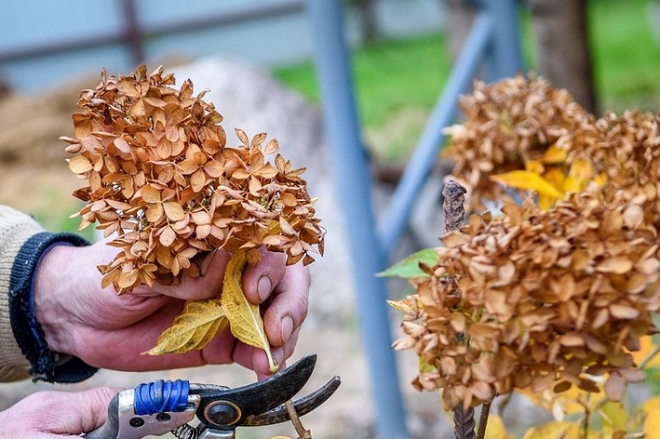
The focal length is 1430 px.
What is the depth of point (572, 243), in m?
0.525
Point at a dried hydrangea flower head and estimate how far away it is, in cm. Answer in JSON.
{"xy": [180, 182], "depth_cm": 59.0}
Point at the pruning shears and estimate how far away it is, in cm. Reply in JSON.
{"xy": [206, 407], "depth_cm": 64.1}
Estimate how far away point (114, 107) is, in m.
0.602
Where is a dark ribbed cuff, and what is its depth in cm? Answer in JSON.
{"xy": [29, 319], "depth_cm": 78.4}
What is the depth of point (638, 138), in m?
0.689
